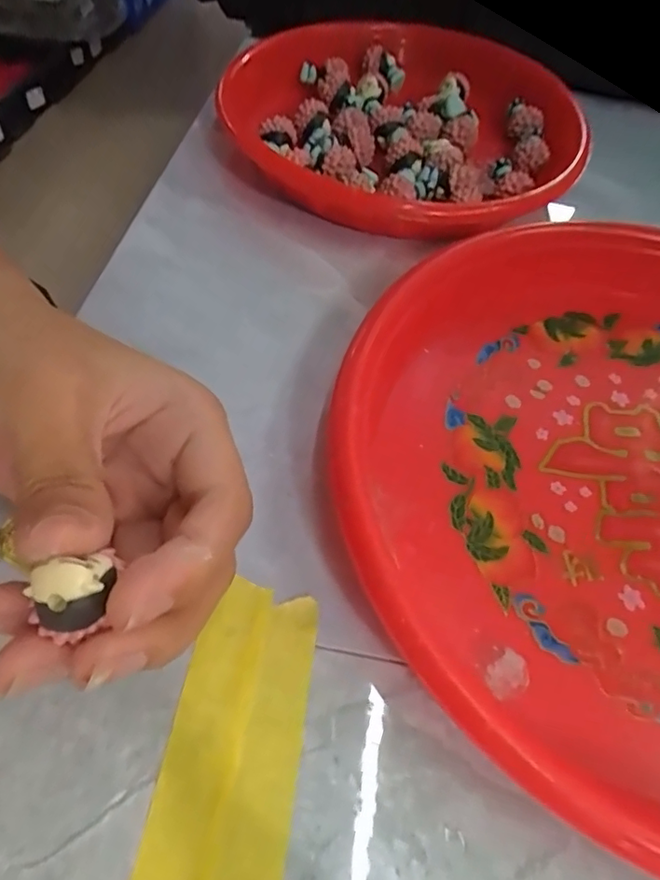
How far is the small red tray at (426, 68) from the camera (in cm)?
30.6
